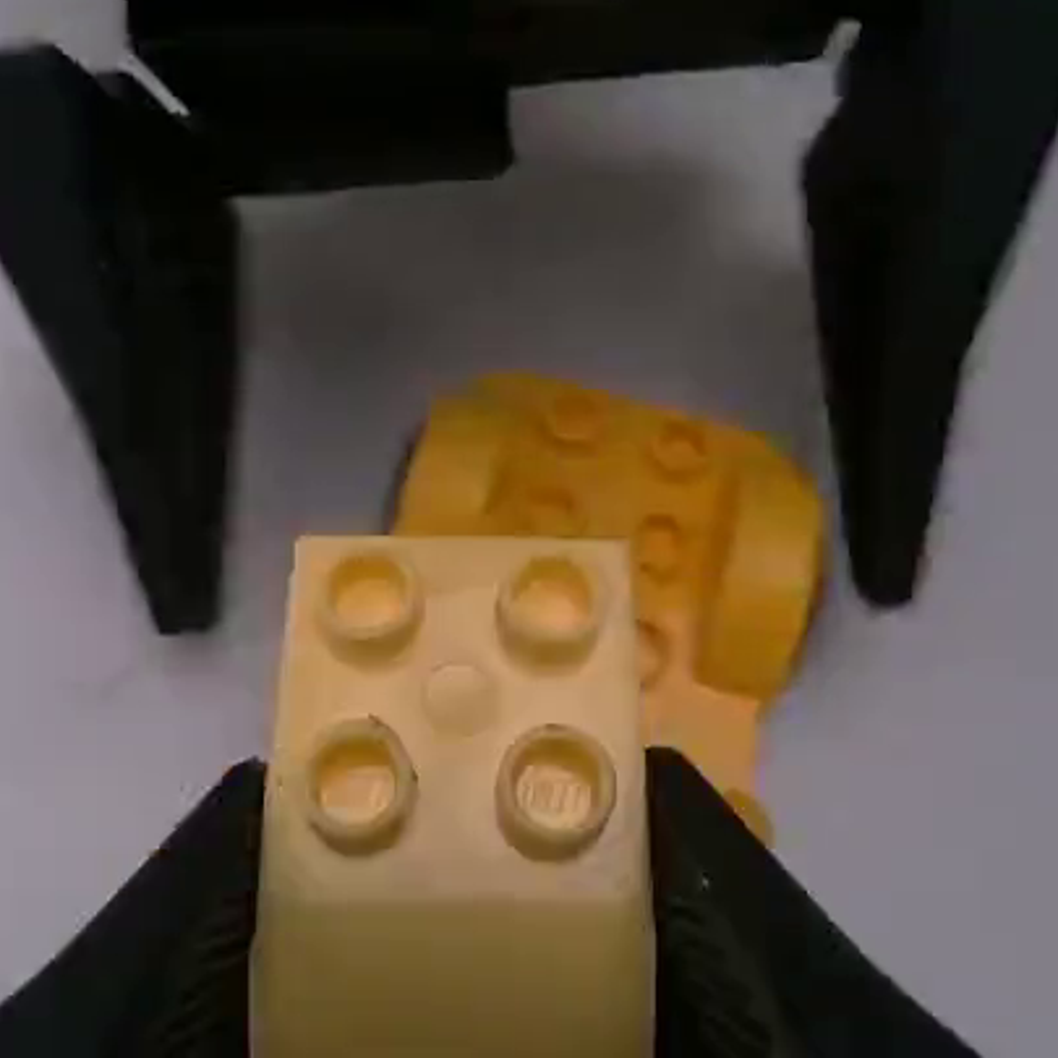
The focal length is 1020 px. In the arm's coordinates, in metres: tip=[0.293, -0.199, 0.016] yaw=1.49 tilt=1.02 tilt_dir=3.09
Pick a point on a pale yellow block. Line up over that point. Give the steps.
Pale yellow block: pixel (455, 954)
Where the gripper would land: (458, 811)
Gap right in the image ≈ 0.000 m
Gap up in the image ≈ -0.013 m
Image right, in the arm's axes = (cos(yaw), sin(yaw)) = (cos(1.49), sin(1.49)) = (0.081, 0.997)
Image up, in the arm's axes = (-sin(yaw), cos(yaw)) = (-0.997, 0.081)
Move = gap right × image right + gap up × image up = 0.000 × (0.081, 0.997) + (-0.013) × (-0.997, 0.081) = (0.013, -0.001) m
Goal = tip + move = (0.293, -0.199) + (0.013, -0.001) = (0.306, -0.200) m
Distance to move = √(0.013² + (-0.001)²) = 0.013 m
Lined up before the move (within 0.02 m)? 0.013 < 0.02, so yes
